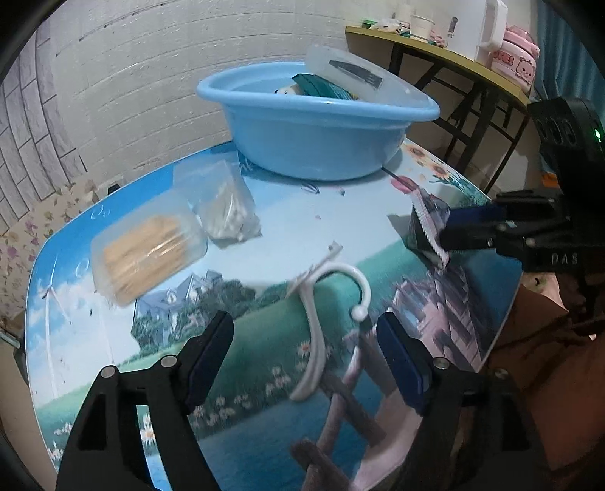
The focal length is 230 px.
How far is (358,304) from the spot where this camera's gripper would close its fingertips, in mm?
39

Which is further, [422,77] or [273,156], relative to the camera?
[422,77]

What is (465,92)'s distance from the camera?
0.477 m

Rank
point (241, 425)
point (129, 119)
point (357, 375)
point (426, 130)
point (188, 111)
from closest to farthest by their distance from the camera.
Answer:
point (241, 425)
point (357, 375)
point (129, 119)
point (188, 111)
point (426, 130)

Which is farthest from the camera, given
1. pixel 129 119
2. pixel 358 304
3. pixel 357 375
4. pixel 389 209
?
pixel 129 119

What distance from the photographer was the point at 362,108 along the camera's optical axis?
12.1 centimetres

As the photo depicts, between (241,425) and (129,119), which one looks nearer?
(241,425)

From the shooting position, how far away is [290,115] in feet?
0.453

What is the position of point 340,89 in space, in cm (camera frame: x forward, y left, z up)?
(16.5, -3.3, 14.3)

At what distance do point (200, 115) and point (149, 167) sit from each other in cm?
22.3

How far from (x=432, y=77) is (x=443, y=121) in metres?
0.200

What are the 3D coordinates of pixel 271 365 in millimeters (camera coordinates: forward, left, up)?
(120, 18, -64)

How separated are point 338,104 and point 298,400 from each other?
0.569ft

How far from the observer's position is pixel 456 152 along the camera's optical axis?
1.302 metres

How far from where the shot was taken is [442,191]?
0.234 metres

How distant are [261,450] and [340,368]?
6.7cm

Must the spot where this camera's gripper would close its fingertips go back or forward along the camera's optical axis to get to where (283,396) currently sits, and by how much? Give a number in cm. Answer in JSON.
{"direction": "back", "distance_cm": 2.1}

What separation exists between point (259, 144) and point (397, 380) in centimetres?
19.6

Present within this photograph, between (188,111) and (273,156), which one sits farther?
(188,111)

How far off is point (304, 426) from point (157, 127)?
0.724 m

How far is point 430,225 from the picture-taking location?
148mm

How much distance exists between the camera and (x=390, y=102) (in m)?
0.146

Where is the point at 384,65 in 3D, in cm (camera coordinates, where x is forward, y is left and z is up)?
(65.6, -32.5, 74.9)

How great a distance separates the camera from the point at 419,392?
61mm

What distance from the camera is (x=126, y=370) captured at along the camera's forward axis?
0.104 metres

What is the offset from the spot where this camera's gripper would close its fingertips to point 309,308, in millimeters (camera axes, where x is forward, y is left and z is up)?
(11, -4, 0)

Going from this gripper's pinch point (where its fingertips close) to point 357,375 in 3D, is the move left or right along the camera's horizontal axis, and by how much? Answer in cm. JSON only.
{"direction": "right", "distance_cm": 3.2}
